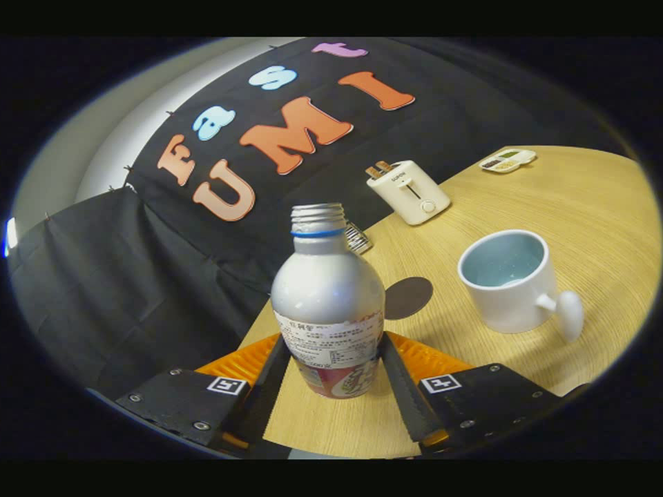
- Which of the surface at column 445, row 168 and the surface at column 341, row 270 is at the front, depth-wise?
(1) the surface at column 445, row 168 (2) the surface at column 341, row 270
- 2
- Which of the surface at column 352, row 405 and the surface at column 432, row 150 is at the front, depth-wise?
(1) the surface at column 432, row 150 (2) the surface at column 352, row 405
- 2
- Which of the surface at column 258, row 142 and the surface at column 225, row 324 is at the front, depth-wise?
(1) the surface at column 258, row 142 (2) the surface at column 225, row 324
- 1
